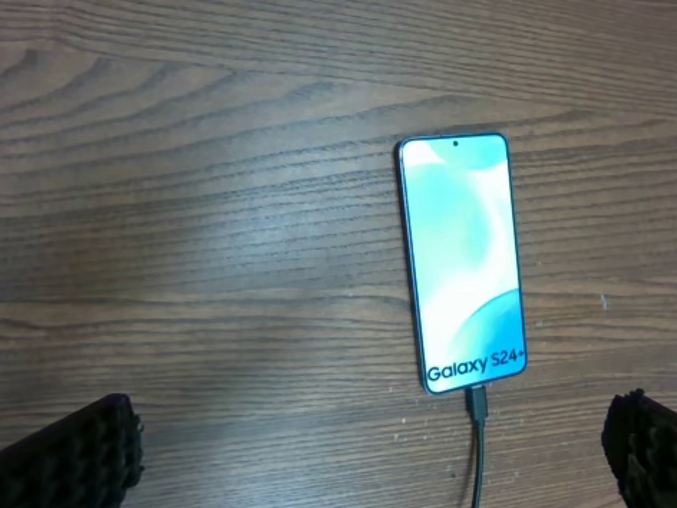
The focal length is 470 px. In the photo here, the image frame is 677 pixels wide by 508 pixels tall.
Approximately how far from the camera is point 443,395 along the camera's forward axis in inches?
11.62

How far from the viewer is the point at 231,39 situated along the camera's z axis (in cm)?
25.2

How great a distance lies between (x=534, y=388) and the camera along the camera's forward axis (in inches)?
12.34

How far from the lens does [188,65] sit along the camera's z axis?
0.810ft

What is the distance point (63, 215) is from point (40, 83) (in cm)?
6.4

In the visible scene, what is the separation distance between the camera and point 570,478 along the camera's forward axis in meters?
0.325

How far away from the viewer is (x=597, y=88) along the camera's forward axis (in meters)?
0.317

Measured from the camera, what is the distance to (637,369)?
13.30 inches

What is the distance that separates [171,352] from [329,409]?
9.5 centimetres

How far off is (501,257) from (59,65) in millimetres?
262

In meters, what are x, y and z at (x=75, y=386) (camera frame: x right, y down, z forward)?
(-0.132, 0.067, 0.240)

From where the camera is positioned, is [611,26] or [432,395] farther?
[611,26]

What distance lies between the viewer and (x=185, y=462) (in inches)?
10.07

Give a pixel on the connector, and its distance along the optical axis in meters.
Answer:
[478, 406], 0.293 meters

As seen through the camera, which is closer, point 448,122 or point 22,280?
point 22,280

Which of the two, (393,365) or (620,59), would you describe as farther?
(620,59)

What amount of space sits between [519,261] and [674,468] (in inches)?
9.63

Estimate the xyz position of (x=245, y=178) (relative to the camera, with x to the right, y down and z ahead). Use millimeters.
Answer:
(-50, -41, 257)
